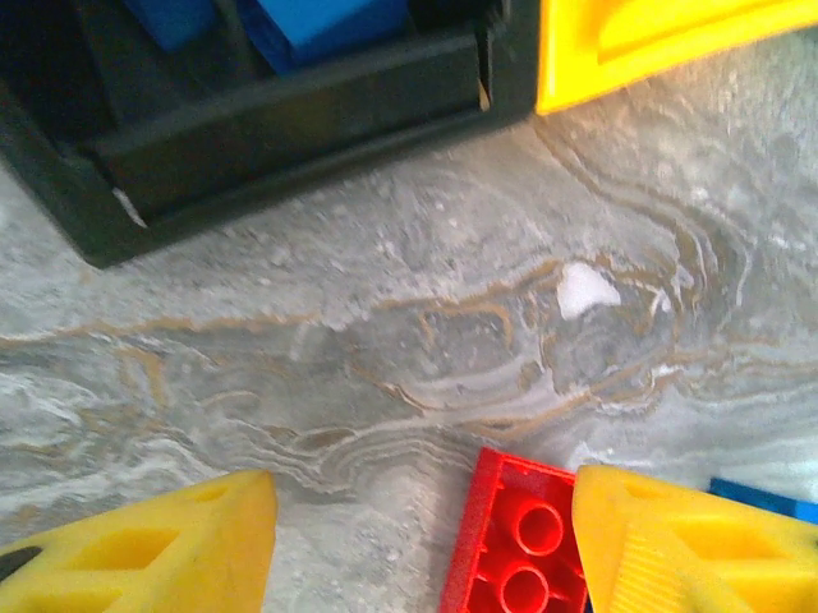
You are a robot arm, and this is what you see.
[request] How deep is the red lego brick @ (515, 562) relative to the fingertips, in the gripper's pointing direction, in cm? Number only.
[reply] 1.9
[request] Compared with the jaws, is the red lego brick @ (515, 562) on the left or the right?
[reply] right
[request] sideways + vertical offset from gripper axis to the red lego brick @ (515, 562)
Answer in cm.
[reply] right 2.4, down 4.3
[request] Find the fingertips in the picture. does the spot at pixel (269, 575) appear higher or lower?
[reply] lower
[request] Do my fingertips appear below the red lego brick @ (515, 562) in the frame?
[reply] no
